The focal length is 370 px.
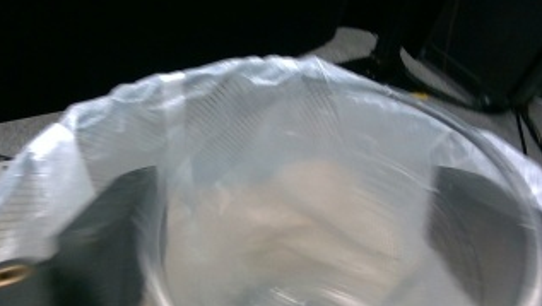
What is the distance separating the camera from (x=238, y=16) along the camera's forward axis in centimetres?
118.3

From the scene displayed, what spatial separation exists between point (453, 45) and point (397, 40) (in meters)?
0.31

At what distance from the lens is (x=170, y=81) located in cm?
18.7

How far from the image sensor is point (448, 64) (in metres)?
1.73

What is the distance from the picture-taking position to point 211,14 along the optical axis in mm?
1131

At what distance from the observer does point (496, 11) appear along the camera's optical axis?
1478 millimetres

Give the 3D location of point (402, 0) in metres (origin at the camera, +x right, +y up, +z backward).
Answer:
(0.502, 0.580, -1.437)

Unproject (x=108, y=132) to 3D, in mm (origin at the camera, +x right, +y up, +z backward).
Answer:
(-77, 10, -174)

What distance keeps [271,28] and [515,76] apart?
1045mm

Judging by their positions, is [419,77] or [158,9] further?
[419,77]

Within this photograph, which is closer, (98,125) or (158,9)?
(98,125)

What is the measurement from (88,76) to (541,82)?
1724 mm

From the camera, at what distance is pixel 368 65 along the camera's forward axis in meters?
1.68

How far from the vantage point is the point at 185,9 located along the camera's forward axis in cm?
107.7

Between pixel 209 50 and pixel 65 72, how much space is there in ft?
1.44

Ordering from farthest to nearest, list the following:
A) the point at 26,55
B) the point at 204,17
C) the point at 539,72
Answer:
the point at 539,72 > the point at 204,17 > the point at 26,55

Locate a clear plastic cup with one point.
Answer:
(346,240)

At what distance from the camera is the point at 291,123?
0.22 metres
